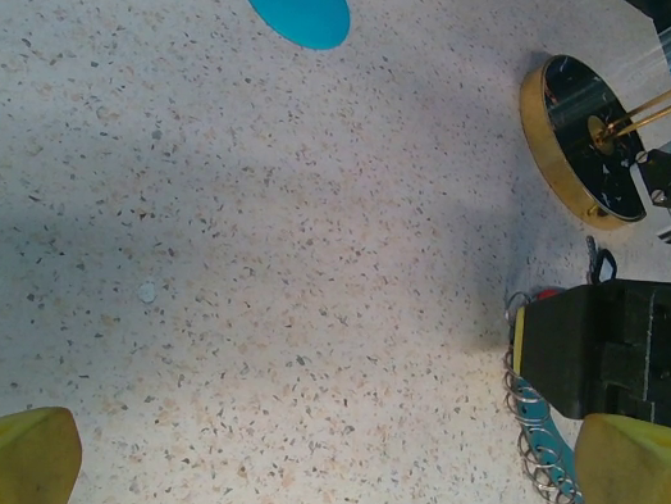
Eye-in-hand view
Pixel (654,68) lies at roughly 62.3 cm from the camera.
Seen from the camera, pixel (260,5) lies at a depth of 27.5 cm.
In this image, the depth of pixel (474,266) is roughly 31.0 cm.
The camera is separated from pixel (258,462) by 19.7 cm.
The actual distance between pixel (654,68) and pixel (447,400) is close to 57.8 cm.
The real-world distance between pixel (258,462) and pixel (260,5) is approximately 23.4 cm.
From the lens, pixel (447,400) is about 26.3 cm away.
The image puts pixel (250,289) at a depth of 21.9 cm.
